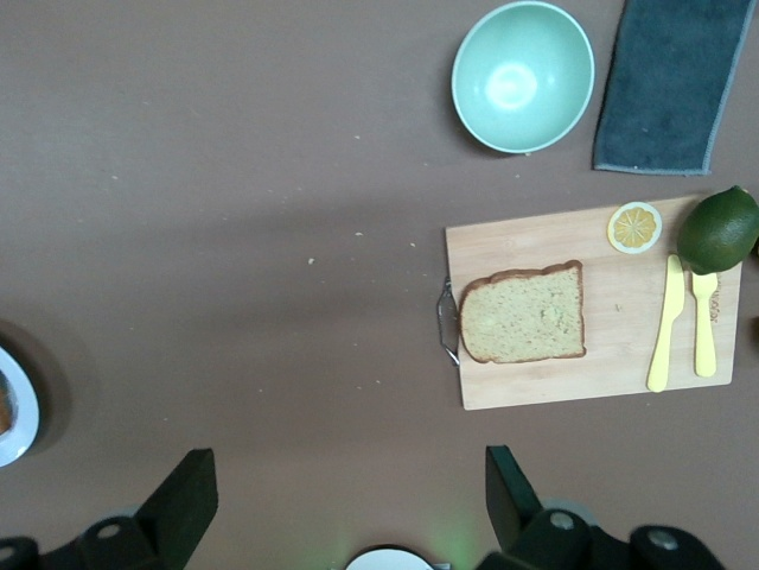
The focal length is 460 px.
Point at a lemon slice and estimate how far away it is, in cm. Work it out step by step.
Location: (633, 230)
Edge pixels: (607, 228), (661, 228)
Size in the image = 661 - 607 = 54 px
True size ≈ 5.9 cm
Distance = focal length × true size / size in the image = 460 × 5.9 / 54 = 50.3 cm
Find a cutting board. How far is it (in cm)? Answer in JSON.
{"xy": [623, 285], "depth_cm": 52.9}
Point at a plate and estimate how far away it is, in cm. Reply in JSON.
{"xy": [12, 374], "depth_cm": 57.6}
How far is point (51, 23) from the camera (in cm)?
48.4
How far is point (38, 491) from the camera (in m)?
0.672
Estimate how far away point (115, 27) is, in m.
0.482
